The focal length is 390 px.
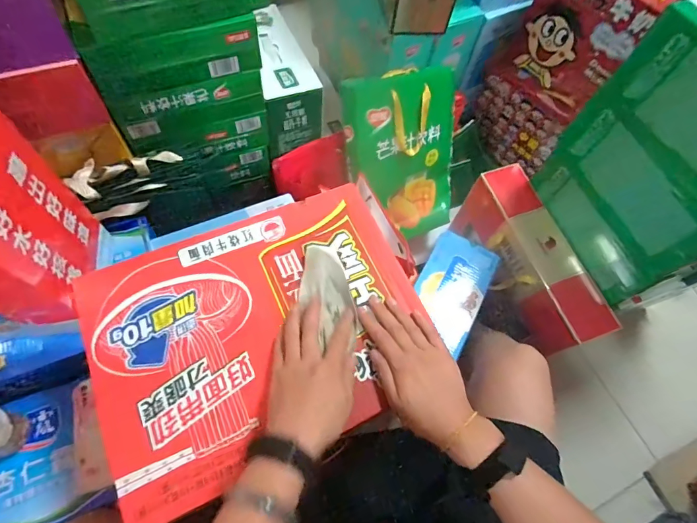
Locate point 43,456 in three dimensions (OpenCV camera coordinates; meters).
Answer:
(-0.465, 0.298, 0.604)

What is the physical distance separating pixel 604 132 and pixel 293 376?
2.277 feet

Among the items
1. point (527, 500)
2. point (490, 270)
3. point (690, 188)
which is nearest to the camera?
point (527, 500)

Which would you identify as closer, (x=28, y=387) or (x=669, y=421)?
(x=28, y=387)

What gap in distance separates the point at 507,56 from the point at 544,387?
0.865 metres

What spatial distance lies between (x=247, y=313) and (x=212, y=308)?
0.042 meters

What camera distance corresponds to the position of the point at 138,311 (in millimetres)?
480

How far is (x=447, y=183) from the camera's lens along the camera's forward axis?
113.5cm

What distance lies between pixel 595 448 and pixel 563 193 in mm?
768

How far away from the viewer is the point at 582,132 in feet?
2.465

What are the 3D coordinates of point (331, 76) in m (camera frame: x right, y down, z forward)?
(-0.053, -0.566, 1.210)

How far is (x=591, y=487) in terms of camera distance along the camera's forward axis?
1.095 m

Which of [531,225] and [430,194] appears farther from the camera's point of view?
[430,194]

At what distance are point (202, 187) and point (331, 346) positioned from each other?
1.669ft

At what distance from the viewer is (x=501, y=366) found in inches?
25.04

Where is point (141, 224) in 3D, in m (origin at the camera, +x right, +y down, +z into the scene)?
(-0.374, -0.066, 0.716)

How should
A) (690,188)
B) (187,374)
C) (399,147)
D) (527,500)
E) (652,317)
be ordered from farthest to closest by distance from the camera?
(652,317) → (399,147) → (690,188) → (187,374) → (527,500)

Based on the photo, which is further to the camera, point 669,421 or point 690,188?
point 669,421

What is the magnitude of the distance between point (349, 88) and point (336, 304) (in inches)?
22.54

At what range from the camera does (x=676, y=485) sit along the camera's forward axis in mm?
981

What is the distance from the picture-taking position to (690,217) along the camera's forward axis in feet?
2.082

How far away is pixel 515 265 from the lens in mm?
931

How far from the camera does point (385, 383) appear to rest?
1.482 ft
